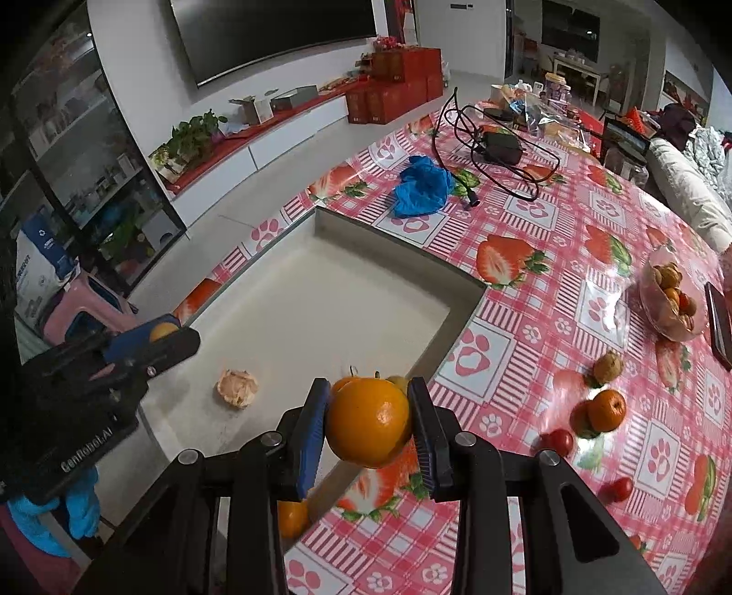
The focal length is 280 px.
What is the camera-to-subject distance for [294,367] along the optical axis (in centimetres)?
23.6

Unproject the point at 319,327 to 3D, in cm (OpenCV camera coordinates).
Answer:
(-4.5, 1.3, 25.5)

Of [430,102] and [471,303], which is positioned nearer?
[471,303]

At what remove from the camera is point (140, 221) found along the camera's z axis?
39.61 inches

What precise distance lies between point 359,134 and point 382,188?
1.718 meters

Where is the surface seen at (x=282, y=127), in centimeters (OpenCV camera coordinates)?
(-53.5, -114.9, 142.3)

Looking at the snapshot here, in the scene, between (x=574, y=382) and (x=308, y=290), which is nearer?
(x=574, y=382)

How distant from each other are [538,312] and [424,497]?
19.5cm

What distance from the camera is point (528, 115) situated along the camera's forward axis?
24.73 inches

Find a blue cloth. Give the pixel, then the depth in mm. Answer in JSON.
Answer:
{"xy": [423, 185], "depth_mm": 344}

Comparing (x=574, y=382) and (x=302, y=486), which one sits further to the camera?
(x=574, y=382)

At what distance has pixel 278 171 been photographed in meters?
1.497

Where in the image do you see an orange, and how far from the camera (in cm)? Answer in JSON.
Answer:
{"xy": [367, 428], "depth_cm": 9.2}

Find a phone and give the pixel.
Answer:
(721,320)

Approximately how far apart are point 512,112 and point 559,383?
936 millimetres

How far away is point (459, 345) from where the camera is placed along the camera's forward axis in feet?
0.766

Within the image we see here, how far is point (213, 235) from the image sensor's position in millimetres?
1247

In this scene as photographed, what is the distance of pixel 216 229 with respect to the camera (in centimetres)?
127.1

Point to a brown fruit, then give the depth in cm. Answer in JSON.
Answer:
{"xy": [609, 366], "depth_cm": 17.8}

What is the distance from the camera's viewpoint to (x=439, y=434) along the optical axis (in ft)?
0.266

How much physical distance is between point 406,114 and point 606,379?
242.0 centimetres
